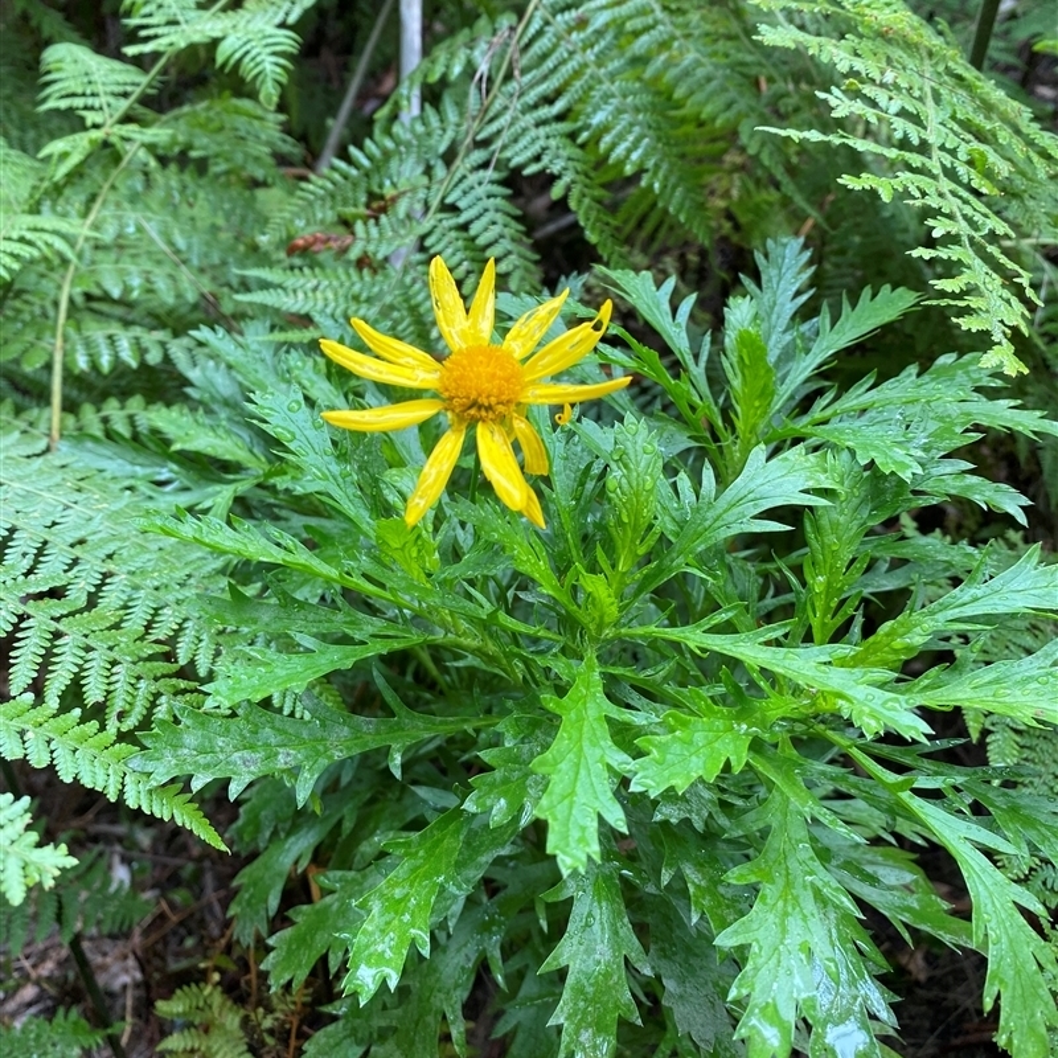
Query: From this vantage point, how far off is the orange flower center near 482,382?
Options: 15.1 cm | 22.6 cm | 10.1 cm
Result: 22.6 cm
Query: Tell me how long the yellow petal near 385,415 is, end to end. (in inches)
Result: 0.8 in
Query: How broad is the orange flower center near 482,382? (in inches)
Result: 0.6 in
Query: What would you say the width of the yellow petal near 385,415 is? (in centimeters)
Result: 0.4 cm
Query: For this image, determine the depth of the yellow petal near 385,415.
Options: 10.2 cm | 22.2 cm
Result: 22.2 cm
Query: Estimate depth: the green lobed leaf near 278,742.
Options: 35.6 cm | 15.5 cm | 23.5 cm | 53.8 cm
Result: 23.5 cm
